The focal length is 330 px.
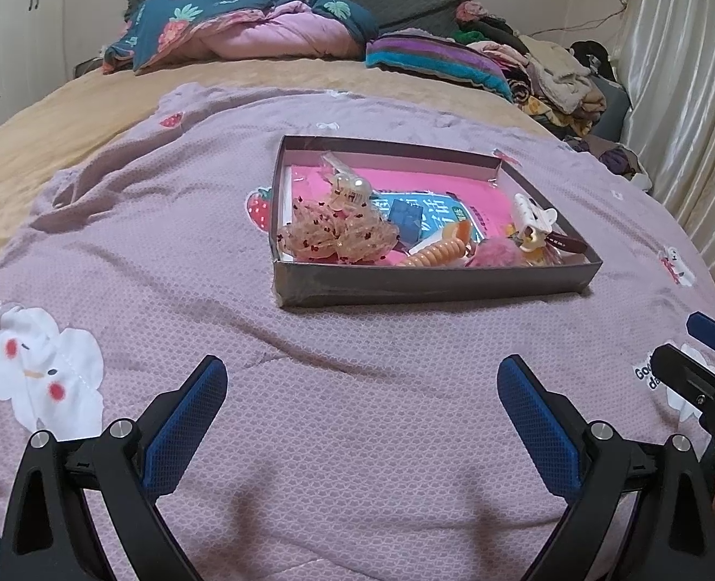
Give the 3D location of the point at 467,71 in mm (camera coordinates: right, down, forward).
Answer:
(423, -830, 1024)

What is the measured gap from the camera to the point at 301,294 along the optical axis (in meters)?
0.22

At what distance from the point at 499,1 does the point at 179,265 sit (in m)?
2.49

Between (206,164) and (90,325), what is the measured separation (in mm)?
224

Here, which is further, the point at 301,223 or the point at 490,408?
the point at 301,223

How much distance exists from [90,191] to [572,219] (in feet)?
1.96

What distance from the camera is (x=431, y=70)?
101.5 cm

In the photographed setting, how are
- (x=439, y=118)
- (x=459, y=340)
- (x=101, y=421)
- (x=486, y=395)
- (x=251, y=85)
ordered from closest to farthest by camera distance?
(x=101, y=421) < (x=486, y=395) < (x=459, y=340) < (x=439, y=118) < (x=251, y=85)

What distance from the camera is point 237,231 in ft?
0.90

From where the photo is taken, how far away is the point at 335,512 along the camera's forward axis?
0.14 m

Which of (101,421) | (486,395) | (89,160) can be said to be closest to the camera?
(101,421)

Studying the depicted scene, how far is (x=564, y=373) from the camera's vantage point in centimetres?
21.6

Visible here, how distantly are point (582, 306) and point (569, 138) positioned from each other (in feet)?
5.57

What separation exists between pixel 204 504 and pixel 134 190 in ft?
1.02

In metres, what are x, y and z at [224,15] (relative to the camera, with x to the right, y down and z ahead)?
(-0.477, -0.961, 0.805)

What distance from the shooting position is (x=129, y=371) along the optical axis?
0.561 feet

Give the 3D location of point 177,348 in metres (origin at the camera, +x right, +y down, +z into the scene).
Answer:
(-0.112, 0.038, 0.186)

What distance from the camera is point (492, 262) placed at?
0.26 meters

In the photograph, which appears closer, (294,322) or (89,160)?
(294,322)

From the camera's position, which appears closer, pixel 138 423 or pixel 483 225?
pixel 138 423

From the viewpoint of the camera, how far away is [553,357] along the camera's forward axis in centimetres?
22.5

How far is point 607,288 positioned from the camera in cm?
29.4

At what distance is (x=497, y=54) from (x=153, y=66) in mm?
1586
